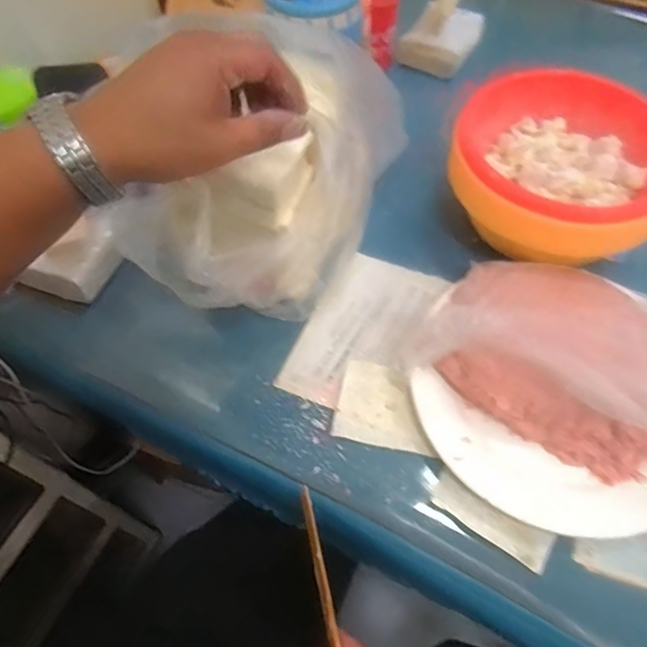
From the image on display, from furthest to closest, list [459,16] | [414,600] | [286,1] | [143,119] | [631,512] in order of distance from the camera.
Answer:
[414,600] > [459,16] > [286,1] > [631,512] > [143,119]

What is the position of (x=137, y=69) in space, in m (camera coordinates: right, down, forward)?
(-0.103, -0.142, 0.296)

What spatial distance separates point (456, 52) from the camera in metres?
0.684

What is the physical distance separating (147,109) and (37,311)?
311 millimetres

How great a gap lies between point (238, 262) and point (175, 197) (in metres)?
0.075

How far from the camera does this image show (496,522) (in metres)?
0.384

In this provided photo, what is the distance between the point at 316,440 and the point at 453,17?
60.2cm

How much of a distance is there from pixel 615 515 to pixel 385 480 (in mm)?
173

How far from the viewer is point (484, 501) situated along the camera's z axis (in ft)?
1.291

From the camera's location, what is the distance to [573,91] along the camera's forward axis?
0.528 m

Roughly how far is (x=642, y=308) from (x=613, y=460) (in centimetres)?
14.4

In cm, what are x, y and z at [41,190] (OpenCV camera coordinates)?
(-15.9, -7.5, 30.2)

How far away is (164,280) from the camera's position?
1.412 feet

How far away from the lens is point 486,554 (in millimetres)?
373

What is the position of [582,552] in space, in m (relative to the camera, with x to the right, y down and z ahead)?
(0.193, 0.170, 0.368)

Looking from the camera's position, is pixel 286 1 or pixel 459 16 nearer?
pixel 286 1

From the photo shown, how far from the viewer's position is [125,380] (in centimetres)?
48.6

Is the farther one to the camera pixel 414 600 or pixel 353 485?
pixel 414 600

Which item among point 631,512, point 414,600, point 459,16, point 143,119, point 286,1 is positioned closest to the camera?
point 143,119

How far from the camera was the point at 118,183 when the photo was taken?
12.07 inches

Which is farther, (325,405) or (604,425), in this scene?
(325,405)

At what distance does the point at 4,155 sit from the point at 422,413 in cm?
32.7

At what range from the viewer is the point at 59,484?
72.0cm
